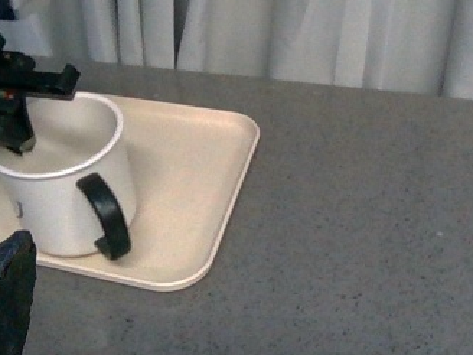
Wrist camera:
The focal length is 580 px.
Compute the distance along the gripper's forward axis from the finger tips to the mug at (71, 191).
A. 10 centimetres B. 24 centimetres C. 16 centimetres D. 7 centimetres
B
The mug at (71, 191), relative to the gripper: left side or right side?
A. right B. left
B
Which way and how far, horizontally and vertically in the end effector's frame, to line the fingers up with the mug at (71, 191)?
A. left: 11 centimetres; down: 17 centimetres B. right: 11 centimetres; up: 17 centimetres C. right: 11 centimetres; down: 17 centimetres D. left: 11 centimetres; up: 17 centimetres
A
